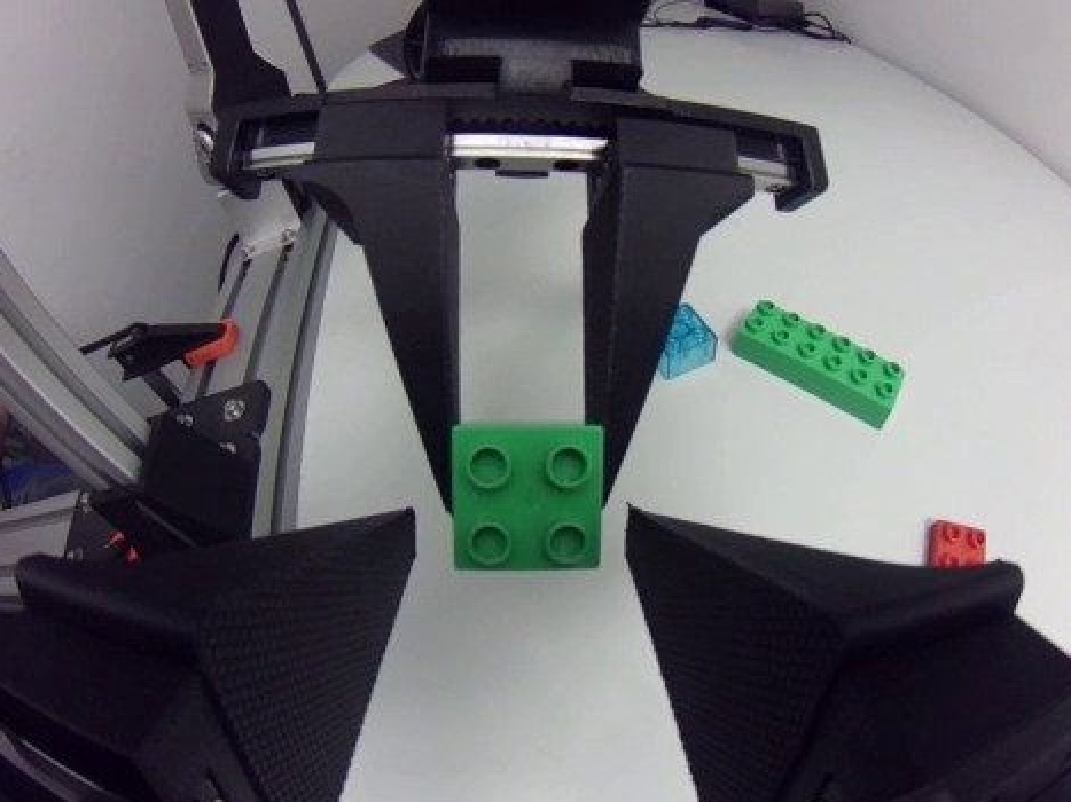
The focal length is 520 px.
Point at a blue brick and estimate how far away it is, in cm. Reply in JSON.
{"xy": [689, 354], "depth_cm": 26.4}
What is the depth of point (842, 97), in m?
0.505
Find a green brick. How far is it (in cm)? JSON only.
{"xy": [526, 466], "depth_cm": 10.4}
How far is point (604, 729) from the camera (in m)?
0.171
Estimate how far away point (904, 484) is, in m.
0.207
